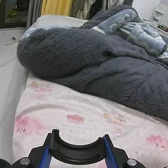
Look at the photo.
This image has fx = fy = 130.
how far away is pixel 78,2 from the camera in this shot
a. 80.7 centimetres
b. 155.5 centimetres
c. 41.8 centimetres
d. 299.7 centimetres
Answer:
b
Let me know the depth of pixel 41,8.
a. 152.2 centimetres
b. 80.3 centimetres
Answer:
a
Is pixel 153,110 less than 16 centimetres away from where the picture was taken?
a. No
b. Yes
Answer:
a
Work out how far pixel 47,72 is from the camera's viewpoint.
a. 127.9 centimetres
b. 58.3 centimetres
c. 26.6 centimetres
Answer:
c
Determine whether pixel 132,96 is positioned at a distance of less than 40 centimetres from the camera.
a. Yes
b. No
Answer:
a
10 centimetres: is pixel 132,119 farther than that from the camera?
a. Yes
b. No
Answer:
a
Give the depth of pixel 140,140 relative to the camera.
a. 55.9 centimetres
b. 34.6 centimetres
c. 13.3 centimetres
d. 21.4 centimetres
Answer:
d
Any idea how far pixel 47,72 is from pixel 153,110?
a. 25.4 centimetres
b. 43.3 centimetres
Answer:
a
